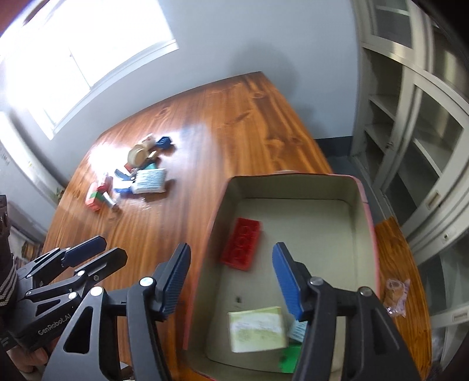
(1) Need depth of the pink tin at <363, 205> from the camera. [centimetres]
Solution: 16.7 cm.
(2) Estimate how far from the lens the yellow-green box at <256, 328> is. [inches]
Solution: 5.4 in.
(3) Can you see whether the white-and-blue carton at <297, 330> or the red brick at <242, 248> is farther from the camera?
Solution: The red brick.
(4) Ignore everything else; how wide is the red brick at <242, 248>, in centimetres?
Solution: 3.8 cm.
